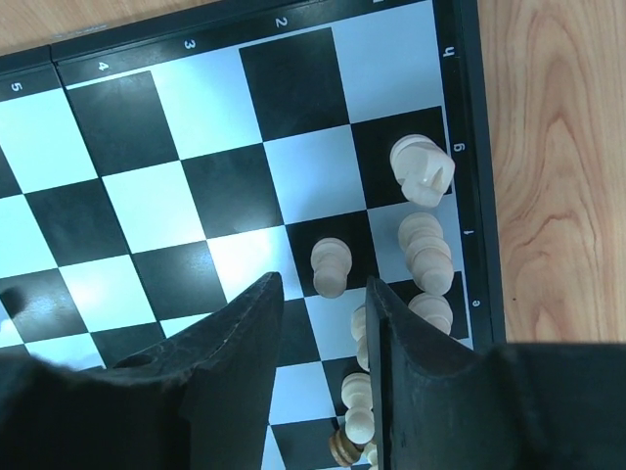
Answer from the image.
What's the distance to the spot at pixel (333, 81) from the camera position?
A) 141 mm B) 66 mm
A)
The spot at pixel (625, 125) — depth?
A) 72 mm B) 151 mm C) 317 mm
B)
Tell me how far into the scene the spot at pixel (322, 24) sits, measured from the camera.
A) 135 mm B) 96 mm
A)
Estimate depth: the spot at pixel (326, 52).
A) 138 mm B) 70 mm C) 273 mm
A)
